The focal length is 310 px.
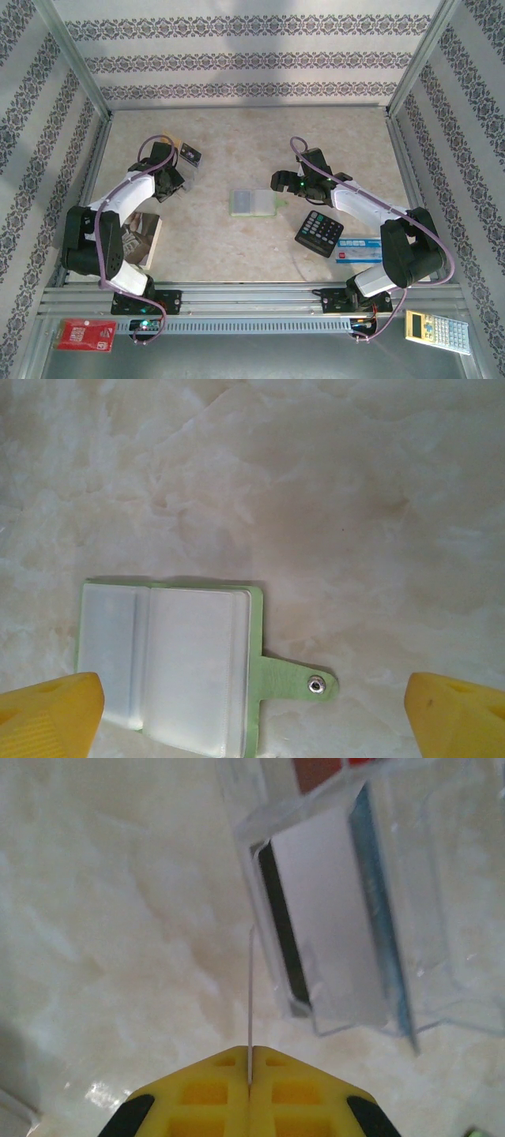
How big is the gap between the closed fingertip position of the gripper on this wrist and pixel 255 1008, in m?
0.067

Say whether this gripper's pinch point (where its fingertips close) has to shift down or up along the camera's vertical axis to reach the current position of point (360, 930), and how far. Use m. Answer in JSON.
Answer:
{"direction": "up", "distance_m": 0.042}

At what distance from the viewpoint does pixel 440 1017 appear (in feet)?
0.616

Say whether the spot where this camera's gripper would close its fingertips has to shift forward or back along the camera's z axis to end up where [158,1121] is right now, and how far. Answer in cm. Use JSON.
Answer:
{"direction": "back", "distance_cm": 3.8}

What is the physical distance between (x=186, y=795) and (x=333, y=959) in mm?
100

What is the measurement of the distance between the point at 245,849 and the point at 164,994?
81 mm

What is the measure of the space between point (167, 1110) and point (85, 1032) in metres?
0.104

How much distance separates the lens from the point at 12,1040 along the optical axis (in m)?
0.136

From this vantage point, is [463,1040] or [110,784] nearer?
[110,784]

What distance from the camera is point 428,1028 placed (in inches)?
7.34

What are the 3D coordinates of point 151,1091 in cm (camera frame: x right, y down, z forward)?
(-2.0, 3.0, 6.5)

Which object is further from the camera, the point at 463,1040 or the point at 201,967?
the point at 463,1040

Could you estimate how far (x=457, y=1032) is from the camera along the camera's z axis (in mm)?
192

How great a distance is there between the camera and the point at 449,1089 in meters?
0.195

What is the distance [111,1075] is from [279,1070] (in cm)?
10.7

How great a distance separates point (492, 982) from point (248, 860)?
172mm

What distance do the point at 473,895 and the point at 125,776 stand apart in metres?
0.201

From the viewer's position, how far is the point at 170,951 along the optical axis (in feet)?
0.485

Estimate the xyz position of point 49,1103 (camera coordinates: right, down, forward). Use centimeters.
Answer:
(-9.2, 7.1, 14.2)

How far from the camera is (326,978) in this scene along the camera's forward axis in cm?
13.6

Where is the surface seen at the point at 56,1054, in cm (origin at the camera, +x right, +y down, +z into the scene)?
(-8.8, 4.8, 14.1)

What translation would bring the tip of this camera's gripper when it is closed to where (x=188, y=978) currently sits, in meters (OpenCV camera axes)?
(-0.029, -0.021, 0.057)

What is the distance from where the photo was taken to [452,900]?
7.13 inches

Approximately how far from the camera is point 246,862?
0.152 meters
